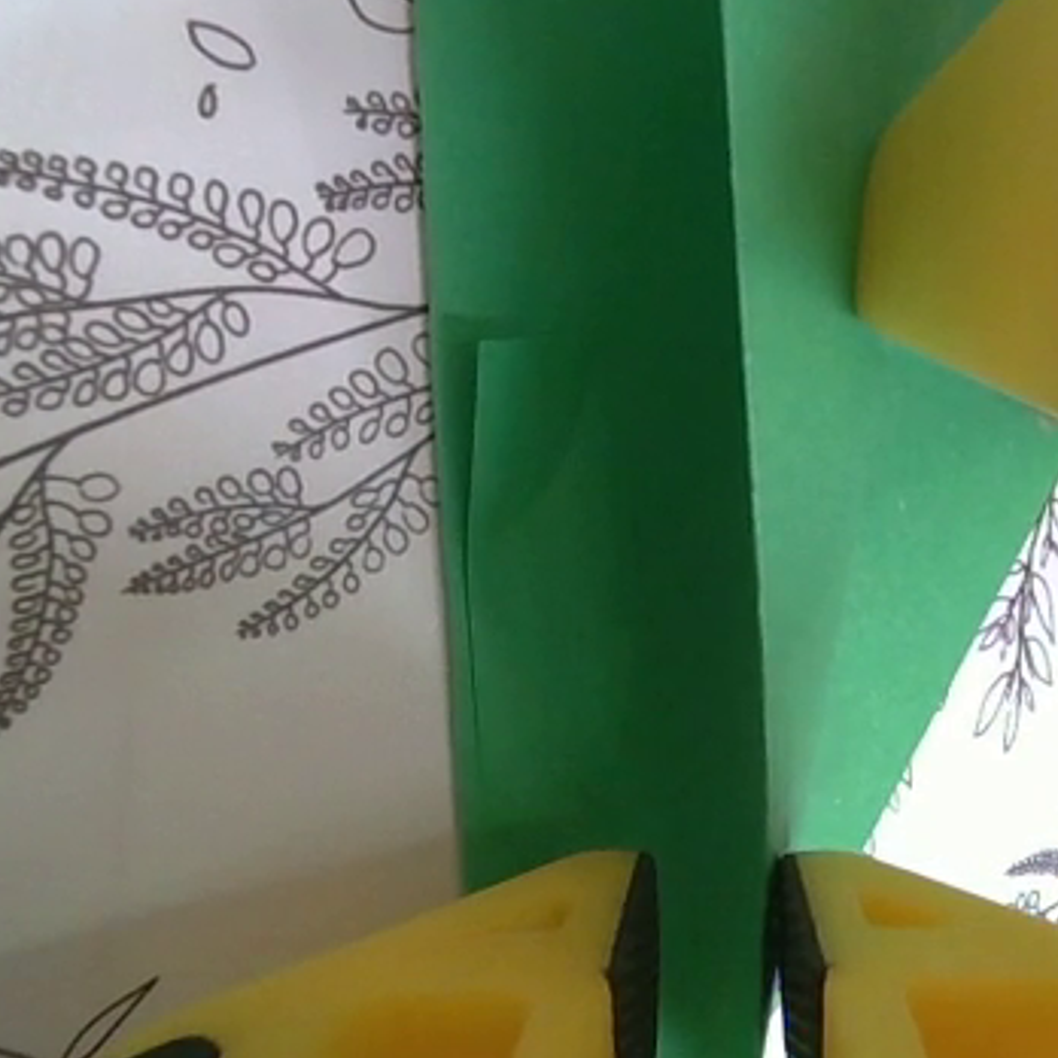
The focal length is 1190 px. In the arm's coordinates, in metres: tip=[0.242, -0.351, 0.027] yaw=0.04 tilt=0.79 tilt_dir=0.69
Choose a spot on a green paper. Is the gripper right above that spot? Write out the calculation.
Green paper: at (682, 597)
Going straight down, the gripper lands at: (669, 880)
Gap right in the image ≈ 0.001 m
Gap up in the image ≈ 0.024 m
Image right, in the arm's axes = (cos(yaw), sin(yaw)) = (cos(0.04), sin(0.04)) = (0.999, 0.040)
Image up, in the arm's axes = (-sin(yaw), cos(yaw)) = (-0.040, 0.999)
Move = gap right × image right + gap up × image up = 0.001 × (0.999, 0.040) + 0.024 × (-0.040, 0.999) = (0.000, 0.024) m
New position = tip + move = (0.242, -0.351) + (0.000, 0.024) = (0.242, -0.327) m
Length of the move = √(0.000² + 0.024²) = 0.024 m
Lined up (within 0.02 m)? 0.024 ≥ 0.02, so no
